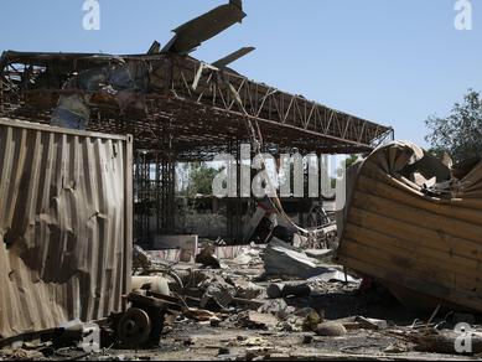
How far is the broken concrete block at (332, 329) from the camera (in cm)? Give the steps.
Endpoints: (314, 330), (347, 330)
Real size ≈ 40.7 cm
Size in pixels = 347 − 314 = 33 px
Focal length ≈ 640 px
Distance = focal length × real size / size in pixels = 640 × 40.7 / 33 = 789.3 cm
